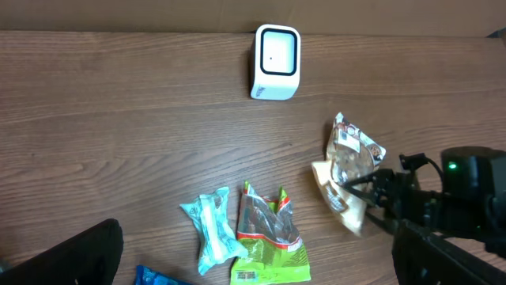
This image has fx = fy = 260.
Distance between end-effector fingertips and the candy bag near x=222, y=248? Use centimeters. Answer in JSON.
Answer:
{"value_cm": 33.7}
From the wrist camera's point of view, how high or low is the green snack bag near x=274, y=264 relative to the gripper's aim? Use centimeters. Answer in JSON. Count up as positive.
Answer:
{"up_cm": -29.8}
Q: lateral offset of the green snack bag near x=274, y=264 from the end effector's fingertips. Use centimeters. Answer in JSON. Count right as positive.
Answer:
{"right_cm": 3.4}
